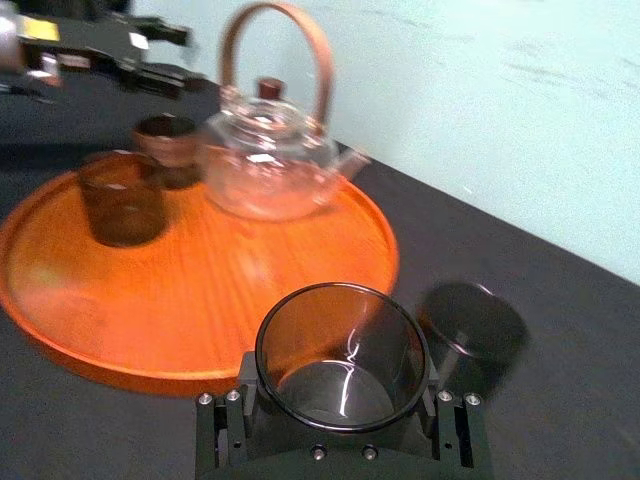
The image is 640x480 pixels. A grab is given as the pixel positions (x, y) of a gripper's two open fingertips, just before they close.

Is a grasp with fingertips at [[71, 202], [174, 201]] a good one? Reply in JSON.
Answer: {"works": true}

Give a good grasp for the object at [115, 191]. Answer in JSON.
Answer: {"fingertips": [[68, 204], [176, 193]]}

